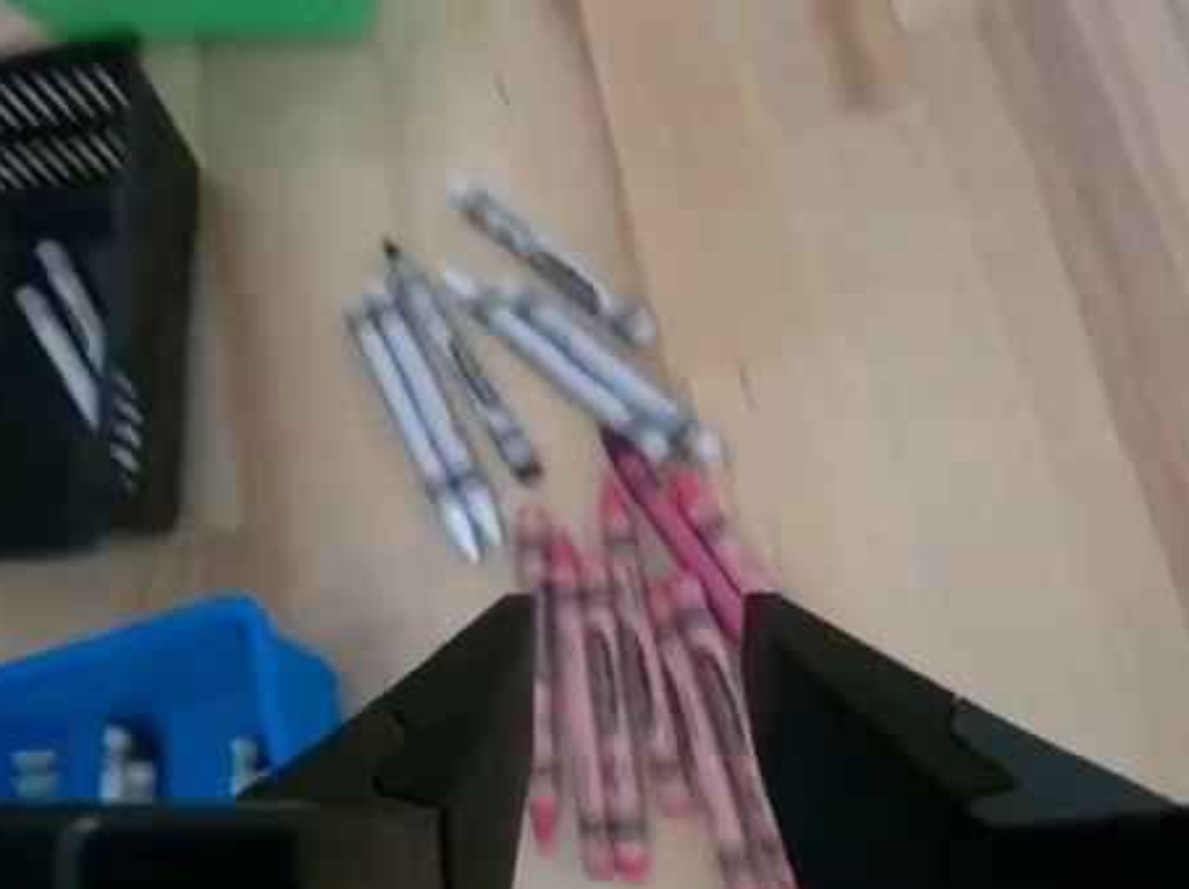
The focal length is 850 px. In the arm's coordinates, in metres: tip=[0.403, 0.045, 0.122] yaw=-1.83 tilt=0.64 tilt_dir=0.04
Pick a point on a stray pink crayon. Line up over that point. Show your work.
Stray pink crayon: pixel (639, 646)
Spot straight below the gripper: (703, 658)
Gap right in the picture ~ -0.017 m
Gap up in the picture ~ 0.004 m
Picture right, in the arm's axes = (cos(yaw), sin(yaw)) = (cos(-1.83), sin(-1.83)) = (-0.256, -0.967)
Picture up, in the arm's axes = (-sin(yaw), cos(yaw)) = (0.967, -0.256)
Move = gap right * picture right + gap up * picture up = -0.017 * (-0.256, -0.967) + 0.004 * (0.967, -0.256) = (0.008, 0.015) m
Goal = tip + move = (0.403, 0.045) + (0.008, 0.015) = (0.411, 0.060) m
Distance to move = sqrt(0.008**2 + 0.015**2) = 0.017 m
Lined up to begin with (within 0.02 m)? 0.017 < 0.02, so yes
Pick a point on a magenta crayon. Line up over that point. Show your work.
Magenta crayon: pixel (581, 746)
Spot straight below the gripper: (703, 658)
Gap right in the picture ~ -0.032 m
Gap up in the picture ~ -0.022 m
Picture right, in the arm's axes = (cos(yaw), sin(yaw)) = (cos(-1.83), sin(-1.83)) = (-0.256, -0.967)
Picture up, in the arm's axes = (-sin(yaw), cos(yaw)) = (0.967, -0.256)
Move = gap right * picture right + gap up * picture up = -0.032 * (-0.256, -0.967) + (-0.022) * (0.967, -0.256) = (-0.013, 0.037) m
Goal = tip + move = (0.403, 0.045) + (-0.013, 0.037) = (0.390, 0.082) m
Distance to move = sqrt((-0.013)**2 + 0.037**2) = 0.039 m
Lined up to begin with (within 0.02 m)? 0.039 >= 0.02, so no
